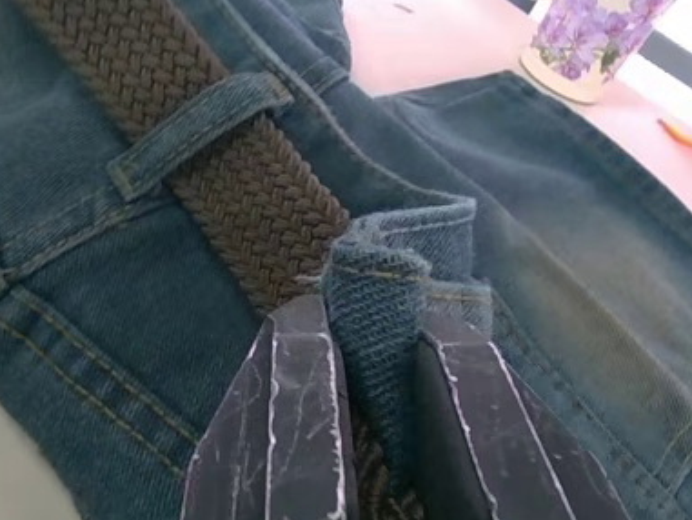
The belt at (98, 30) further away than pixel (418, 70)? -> no
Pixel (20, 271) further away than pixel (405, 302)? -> yes
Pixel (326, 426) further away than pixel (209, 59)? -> no
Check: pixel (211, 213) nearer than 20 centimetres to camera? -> yes
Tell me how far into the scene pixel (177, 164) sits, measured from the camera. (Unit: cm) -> 14.2
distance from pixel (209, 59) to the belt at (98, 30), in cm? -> 2.7
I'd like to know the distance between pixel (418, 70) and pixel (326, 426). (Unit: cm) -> 39.0
